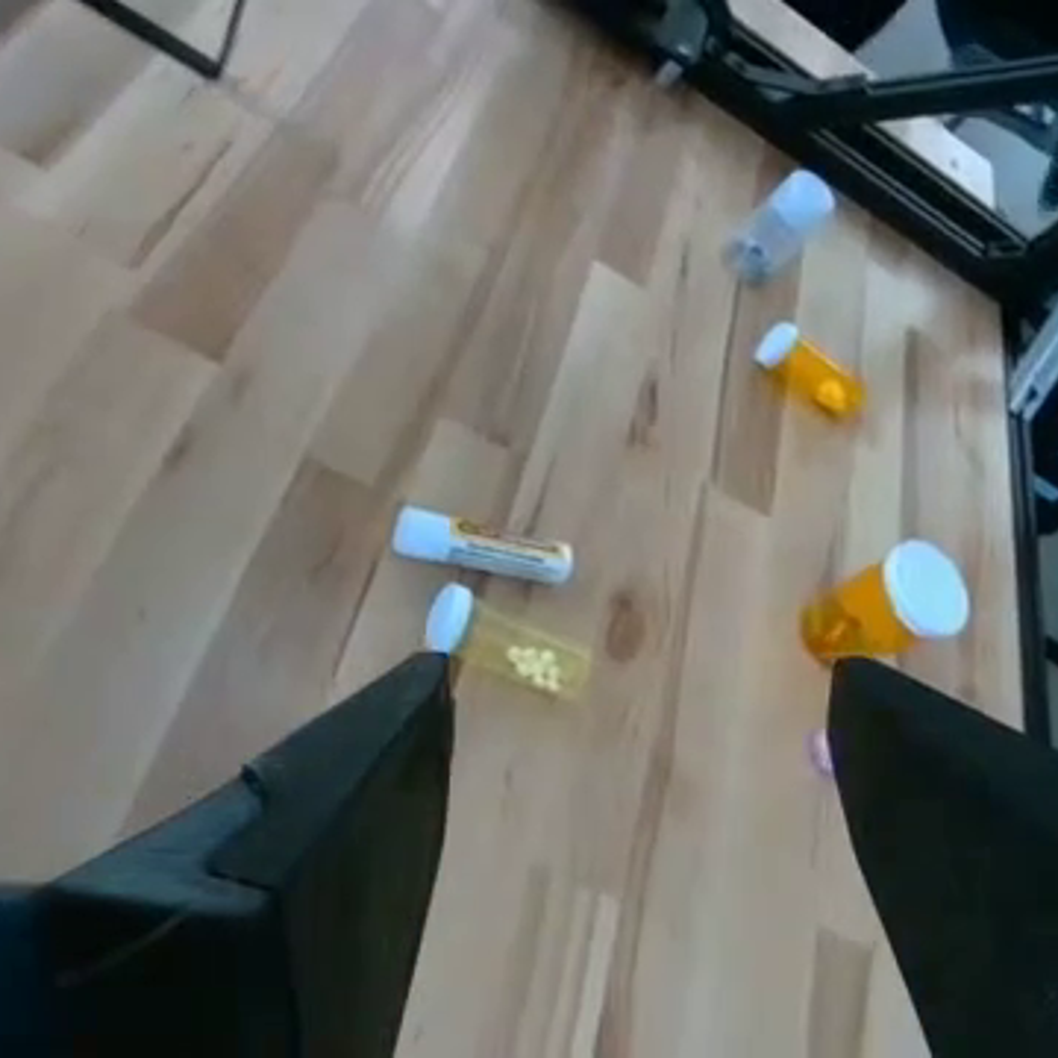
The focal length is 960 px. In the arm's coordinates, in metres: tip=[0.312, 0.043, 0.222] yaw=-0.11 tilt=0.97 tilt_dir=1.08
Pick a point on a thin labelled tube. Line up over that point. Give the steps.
Thin labelled tube: at (483, 551)
Where the gripper would land: (238, 942)
Gap right in the image ≈ 0.068 m
Gap up in the image ≈ 0.148 m
Image right, in the arm's axes = (cos(yaw), sin(yaw)) = (cos(-0.11), sin(-0.11)) = (0.994, -0.110)
Image up, in the arm's axes = (-sin(yaw), cos(yaw)) = (0.110, 0.994)
Move = gap right · image right + gap up · image up = 0.068 · (0.994, -0.110) + 0.148 · (0.110, 0.994) = (0.084, 0.140) m
Goal = tip + move = (0.312, 0.043) + (0.084, 0.140) = (0.396, 0.183) m
Distance to move = √(0.084² + 0.140²) = 0.163 m
Lined up before moving (within 0.02 m)? 0.163 ≥ 0.02, so no
